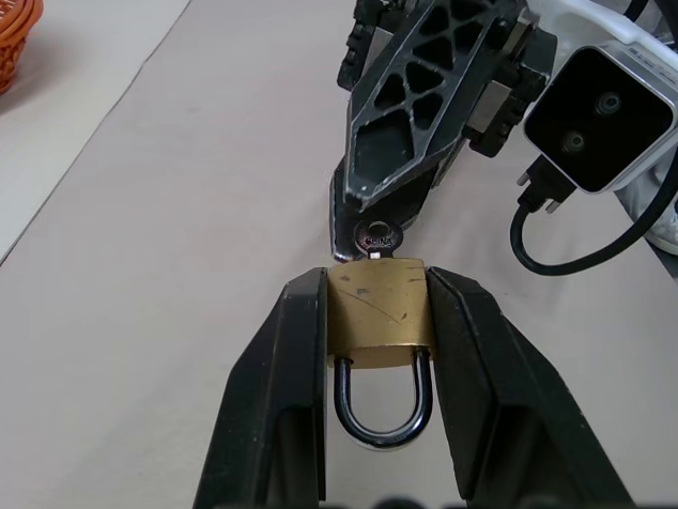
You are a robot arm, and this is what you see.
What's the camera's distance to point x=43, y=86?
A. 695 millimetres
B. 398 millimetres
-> B
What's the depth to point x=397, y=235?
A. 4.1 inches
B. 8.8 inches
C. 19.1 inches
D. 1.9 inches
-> A
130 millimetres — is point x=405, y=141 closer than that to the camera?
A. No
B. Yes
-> B
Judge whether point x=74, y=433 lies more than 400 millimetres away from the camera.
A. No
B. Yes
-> A
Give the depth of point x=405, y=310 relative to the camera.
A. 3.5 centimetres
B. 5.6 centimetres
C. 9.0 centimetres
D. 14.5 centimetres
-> C
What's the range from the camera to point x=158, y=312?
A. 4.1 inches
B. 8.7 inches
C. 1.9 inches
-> B
